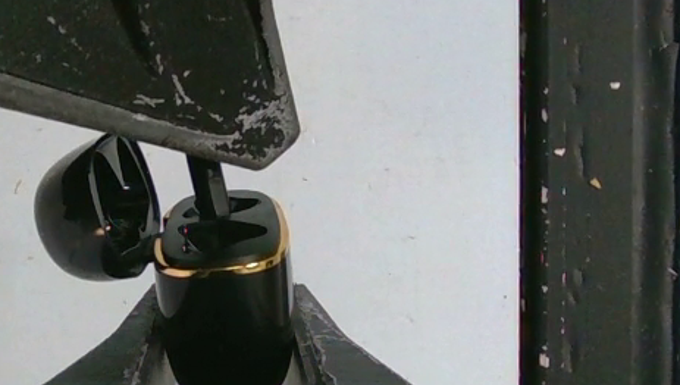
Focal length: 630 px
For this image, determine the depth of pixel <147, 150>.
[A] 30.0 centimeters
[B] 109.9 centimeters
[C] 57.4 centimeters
A
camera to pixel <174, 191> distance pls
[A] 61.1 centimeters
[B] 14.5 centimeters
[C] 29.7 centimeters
C
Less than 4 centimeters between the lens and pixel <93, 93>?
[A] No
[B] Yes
A
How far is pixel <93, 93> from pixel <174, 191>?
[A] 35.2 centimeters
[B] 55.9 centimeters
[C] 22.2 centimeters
C
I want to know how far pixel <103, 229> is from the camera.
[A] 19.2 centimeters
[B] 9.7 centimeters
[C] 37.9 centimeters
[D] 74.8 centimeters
B
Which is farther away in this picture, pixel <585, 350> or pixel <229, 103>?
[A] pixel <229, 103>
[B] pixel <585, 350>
B
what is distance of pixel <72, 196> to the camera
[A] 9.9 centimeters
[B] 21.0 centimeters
A
